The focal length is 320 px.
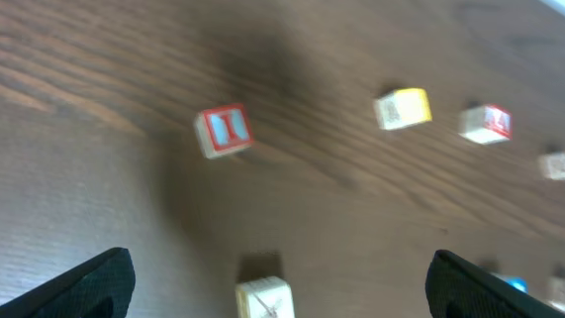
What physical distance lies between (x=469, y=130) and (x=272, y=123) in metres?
0.227

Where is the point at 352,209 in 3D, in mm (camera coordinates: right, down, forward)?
(62, 44, 286)

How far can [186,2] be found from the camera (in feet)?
0.836

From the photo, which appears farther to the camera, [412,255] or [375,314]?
[412,255]

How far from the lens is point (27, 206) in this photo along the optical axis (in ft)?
0.639

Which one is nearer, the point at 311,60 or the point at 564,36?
the point at 311,60

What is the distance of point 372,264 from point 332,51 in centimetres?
19.8

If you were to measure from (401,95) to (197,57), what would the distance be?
0.179 metres

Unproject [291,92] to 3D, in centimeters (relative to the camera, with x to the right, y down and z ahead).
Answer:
(0.8, -5.8, 28.0)

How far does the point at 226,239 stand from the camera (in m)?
0.239

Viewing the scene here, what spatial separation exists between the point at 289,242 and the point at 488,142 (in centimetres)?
27.1

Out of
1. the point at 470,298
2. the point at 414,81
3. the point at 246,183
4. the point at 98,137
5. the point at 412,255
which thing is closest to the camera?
the point at 470,298

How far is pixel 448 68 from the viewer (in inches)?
14.34

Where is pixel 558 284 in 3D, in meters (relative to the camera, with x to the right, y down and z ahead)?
(0.311, 0.142, 0.366)

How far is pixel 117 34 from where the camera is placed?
23.1cm

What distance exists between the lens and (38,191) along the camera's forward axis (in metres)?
0.198

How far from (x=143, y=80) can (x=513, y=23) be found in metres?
0.472

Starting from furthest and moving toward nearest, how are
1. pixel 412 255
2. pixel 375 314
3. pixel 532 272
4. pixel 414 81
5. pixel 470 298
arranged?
pixel 532 272, pixel 414 81, pixel 412 255, pixel 375 314, pixel 470 298

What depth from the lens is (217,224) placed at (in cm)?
23.8

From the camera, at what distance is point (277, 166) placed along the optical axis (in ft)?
0.866

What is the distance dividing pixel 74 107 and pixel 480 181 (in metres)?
0.390

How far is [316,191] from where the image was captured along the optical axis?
27.5 cm

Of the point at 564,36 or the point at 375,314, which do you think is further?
the point at 564,36
